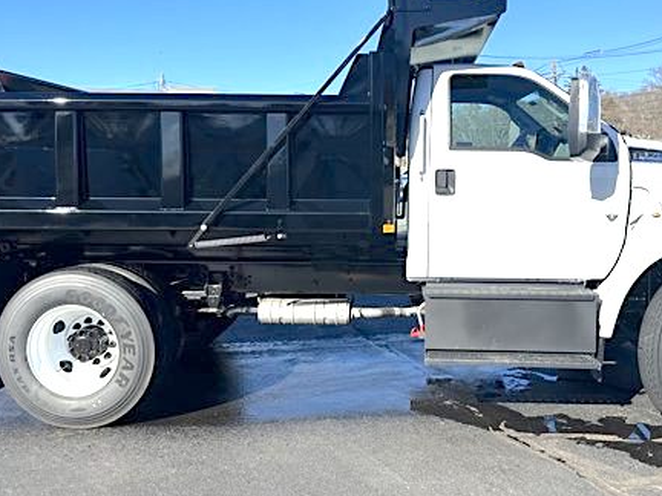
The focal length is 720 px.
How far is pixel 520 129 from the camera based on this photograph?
5.01 metres

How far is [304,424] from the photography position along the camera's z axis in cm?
522

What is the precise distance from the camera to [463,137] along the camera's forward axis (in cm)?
498

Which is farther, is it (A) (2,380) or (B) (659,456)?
(A) (2,380)

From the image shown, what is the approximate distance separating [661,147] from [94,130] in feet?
13.4

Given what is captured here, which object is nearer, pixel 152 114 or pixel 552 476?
pixel 552 476

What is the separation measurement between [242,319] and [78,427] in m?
4.28

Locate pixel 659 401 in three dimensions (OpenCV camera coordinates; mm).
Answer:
(2272, 1066, 4826)

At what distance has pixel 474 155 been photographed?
493 cm

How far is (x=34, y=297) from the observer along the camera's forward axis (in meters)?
5.15

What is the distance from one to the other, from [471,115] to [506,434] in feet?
7.38

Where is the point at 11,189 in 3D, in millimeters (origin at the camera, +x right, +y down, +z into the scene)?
(-2231, -417, 5188)

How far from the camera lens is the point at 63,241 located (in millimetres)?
5417

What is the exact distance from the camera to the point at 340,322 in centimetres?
550

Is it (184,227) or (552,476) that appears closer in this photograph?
(552,476)

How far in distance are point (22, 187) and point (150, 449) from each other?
2034 millimetres

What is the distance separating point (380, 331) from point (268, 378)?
2.32 meters

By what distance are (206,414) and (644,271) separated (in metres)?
3.37

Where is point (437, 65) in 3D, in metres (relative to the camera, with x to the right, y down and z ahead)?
(0.77, -1.33, 5.11)

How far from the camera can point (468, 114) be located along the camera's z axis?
197 inches

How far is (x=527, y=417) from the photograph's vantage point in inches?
208
